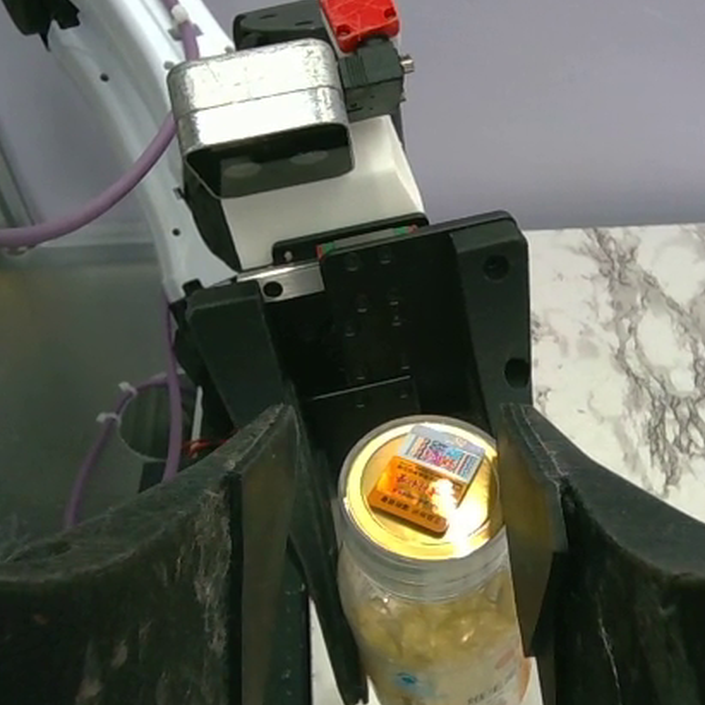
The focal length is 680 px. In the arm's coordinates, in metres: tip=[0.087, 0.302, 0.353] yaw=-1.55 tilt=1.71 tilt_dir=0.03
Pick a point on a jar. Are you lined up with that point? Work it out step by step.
Jar: at (427, 596)
Where the gripper would land if lowered straight down: (396, 437)
Offset right in the image ≈ 0.007 m
Offset up in the image ≈ -0.030 m
Image right, in the arm's axes = (cos(yaw), sin(yaw)) = (cos(-1.55), sin(-1.55)) = (0.021, -1.000)
Image up, in the arm's axes = (-sin(yaw), cos(yaw)) = (1.000, 0.021)
Move = offset right × image right + offset up × image up = 0.007 × (0.021, -1.000) + (-0.030) × (1.000, 0.021) = (-0.030, -0.008) m
Target = tip + move = (0.087, 0.302) + (-0.030, -0.008) = (0.057, 0.294) m
Distance to move = √((-0.030)² + (-0.008)²) = 0.031 m
Lined up (within 0.02 m)? 0.031 ≥ 0.02, so no
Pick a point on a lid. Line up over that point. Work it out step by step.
Lid: at (477, 518)
Where the gripper would land if lowered straight down: (396, 437)
Offset right in the image ≈ 0.017 m
Offset up in the image ≈ -0.020 m
Image right, in the arm's axes = (cos(yaw), sin(yaw)) = (cos(-1.55), sin(-1.55)) = (0.021, -1.000)
Image up, in the arm's axes = (-sin(yaw), cos(yaw)) = (1.000, 0.021)
Move = offset right × image right + offset up × image up = 0.017 × (0.021, -1.000) + (-0.020) × (1.000, 0.021) = (-0.020, -0.017) m
Target = tip + move = (0.087, 0.302) + (-0.020, -0.017) = (0.067, 0.285) m
Distance to move = √((-0.020)² + (-0.017)²) = 0.026 m
Lined up already (within 0.02 m)? 0.026 ≥ 0.02, so no
